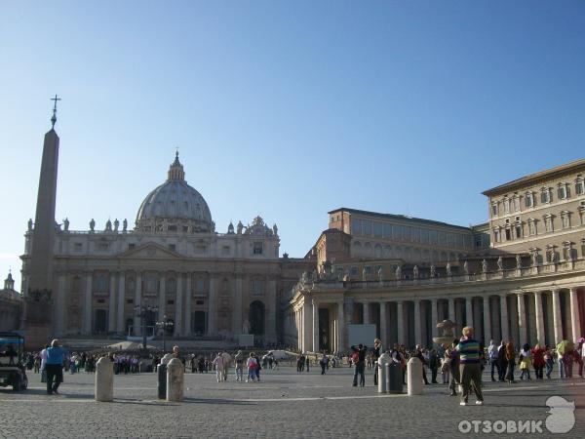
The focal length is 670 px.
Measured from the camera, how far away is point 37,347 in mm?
42844

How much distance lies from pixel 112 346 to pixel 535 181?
46487 mm

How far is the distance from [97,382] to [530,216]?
56653mm

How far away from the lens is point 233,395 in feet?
66.6

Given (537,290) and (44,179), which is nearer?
(44,179)

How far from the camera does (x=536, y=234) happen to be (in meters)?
64.9

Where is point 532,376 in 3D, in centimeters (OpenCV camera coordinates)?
(1037, 675, 2877)

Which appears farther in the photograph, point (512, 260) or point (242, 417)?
point (512, 260)

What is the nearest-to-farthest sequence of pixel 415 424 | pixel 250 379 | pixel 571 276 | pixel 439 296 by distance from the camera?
pixel 415 424 → pixel 250 379 → pixel 571 276 → pixel 439 296

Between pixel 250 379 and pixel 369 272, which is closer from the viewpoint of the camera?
pixel 250 379

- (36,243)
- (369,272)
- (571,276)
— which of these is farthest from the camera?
(369,272)

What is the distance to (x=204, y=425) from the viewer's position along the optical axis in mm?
12492

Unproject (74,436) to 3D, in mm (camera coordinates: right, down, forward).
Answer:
(-3640, 3624, 11133)

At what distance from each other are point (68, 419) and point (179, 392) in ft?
14.3

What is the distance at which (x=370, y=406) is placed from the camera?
16109 mm

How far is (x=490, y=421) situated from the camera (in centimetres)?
1259

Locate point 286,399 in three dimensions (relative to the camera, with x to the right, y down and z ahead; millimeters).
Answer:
(-177, 5035, 18656)

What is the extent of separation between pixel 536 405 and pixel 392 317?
50.8 metres

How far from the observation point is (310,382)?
28250 mm

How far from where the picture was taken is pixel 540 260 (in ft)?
207

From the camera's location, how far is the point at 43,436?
11172mm

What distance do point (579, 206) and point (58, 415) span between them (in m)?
55.0

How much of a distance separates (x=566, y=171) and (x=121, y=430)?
2276 inches
